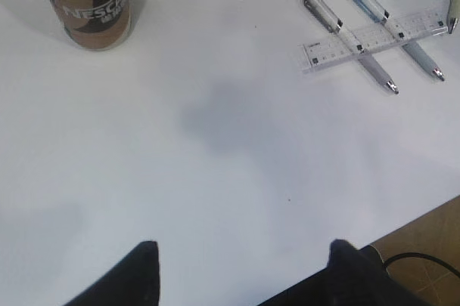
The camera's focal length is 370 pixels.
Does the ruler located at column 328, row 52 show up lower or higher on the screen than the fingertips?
Higher.
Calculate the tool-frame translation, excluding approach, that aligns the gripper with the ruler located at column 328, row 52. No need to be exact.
Right by 0.09 m; up by 0.05 m.
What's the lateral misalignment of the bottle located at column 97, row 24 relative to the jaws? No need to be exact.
Left by 0.11 m.
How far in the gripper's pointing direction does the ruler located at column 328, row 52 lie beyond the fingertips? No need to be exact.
0.29 m.
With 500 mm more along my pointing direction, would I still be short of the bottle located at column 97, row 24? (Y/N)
N.
